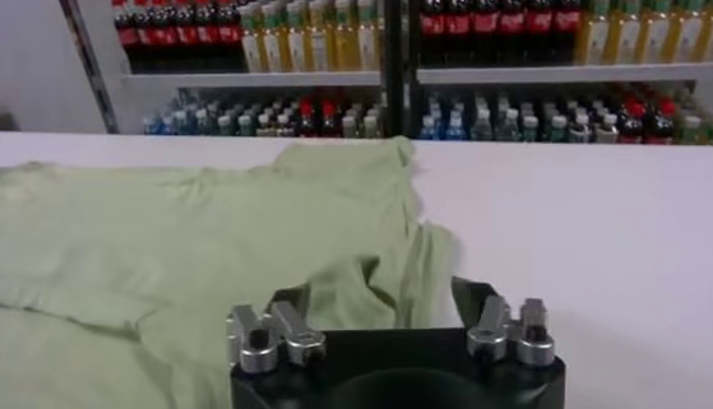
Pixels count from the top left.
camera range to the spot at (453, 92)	145.4 cm
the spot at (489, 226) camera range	40.7 cm
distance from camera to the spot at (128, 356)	30.8 cm
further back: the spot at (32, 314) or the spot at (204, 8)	the spot at (204, 8)
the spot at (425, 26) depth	118.0 cm
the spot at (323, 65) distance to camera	129.4 cm
